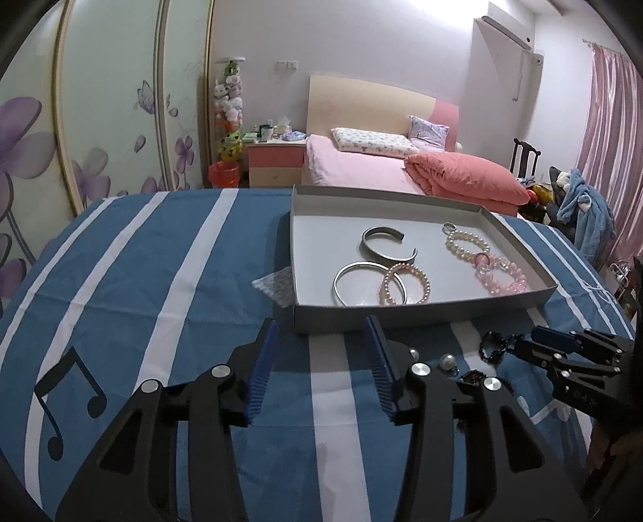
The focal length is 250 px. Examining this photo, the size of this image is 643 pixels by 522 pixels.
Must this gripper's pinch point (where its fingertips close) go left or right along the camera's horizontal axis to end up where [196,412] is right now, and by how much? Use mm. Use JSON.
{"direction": "left", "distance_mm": 35}

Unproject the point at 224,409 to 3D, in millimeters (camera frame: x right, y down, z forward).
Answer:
(-29, 45, 61)

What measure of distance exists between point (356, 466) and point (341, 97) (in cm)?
221.0

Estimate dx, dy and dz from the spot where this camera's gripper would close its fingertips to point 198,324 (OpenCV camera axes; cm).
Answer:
(-9.6, 1.6, 4.4)

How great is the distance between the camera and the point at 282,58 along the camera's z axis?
1.516 m

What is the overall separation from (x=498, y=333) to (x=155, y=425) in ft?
0.835

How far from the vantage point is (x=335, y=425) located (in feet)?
0.421

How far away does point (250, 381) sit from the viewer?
0.072 meters

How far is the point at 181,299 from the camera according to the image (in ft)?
0.627

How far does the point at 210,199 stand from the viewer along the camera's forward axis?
13.28 inches

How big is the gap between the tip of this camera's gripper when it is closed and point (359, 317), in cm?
4.8

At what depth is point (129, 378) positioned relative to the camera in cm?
12.5

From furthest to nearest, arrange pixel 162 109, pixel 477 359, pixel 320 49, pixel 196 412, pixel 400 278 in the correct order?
pixel 320 49 > pixel 162 109 > pixel 400 278 > pixel 477 359 > pixel 196 412

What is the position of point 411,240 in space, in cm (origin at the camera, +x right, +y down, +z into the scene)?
(11.4, -2.6, 29.7)

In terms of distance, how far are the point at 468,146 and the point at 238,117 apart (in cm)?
230.1

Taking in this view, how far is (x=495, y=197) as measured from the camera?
107.9cm

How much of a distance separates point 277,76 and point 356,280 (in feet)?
6.918

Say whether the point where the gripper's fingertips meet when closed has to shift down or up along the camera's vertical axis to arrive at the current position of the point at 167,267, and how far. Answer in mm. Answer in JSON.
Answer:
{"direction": "up", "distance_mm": 28}

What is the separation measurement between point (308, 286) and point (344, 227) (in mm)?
111

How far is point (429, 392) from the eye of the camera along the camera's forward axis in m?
0.062

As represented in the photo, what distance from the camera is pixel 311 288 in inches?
8.57

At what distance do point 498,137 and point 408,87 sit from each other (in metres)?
1.300

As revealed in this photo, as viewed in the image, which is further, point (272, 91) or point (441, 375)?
point (272, 91)

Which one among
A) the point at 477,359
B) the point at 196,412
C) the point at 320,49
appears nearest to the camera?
the point at 196,412

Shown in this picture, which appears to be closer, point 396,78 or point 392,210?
point 392,210

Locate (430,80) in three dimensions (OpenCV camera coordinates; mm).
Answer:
(1020, -1686, 1688)

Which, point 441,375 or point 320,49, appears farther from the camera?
point 320,49
